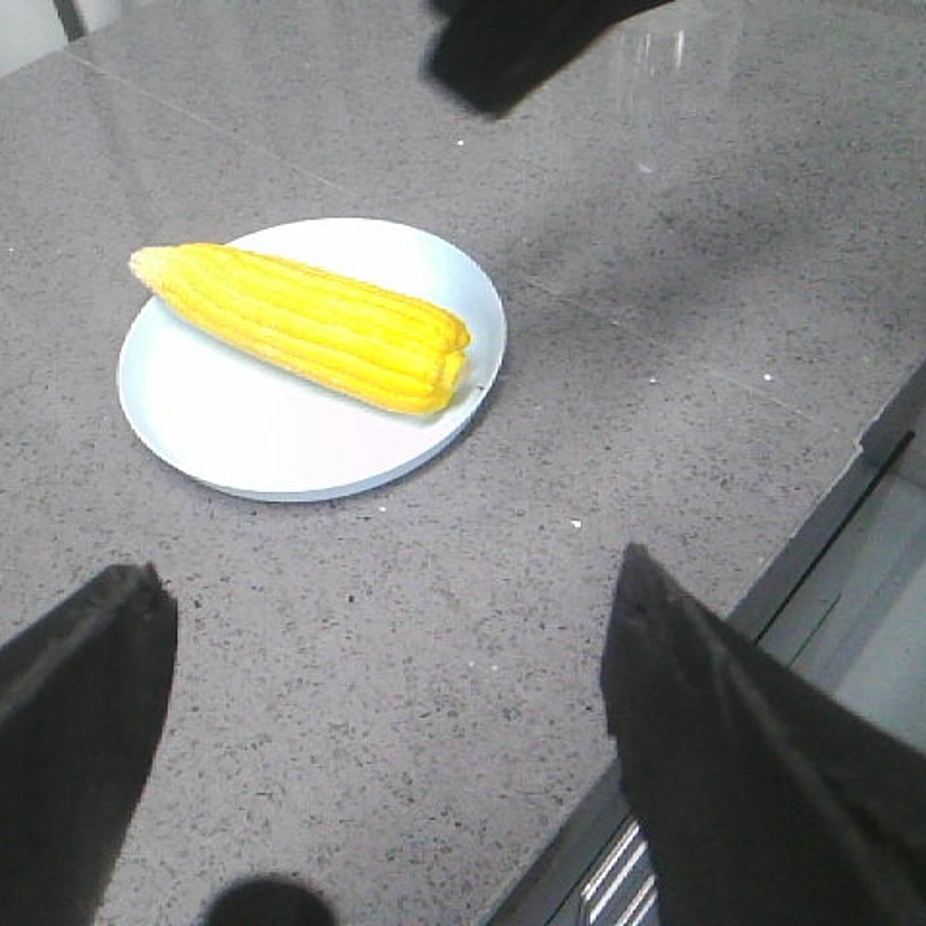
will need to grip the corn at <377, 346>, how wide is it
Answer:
Around 4.8 centimeters, I'd say.
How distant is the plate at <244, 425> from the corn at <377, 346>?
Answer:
7.6 centimeters or so.
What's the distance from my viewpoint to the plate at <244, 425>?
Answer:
Estimated at 43.2 centimeters.
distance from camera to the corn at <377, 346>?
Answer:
Somewhere near 40.2 centimeters.
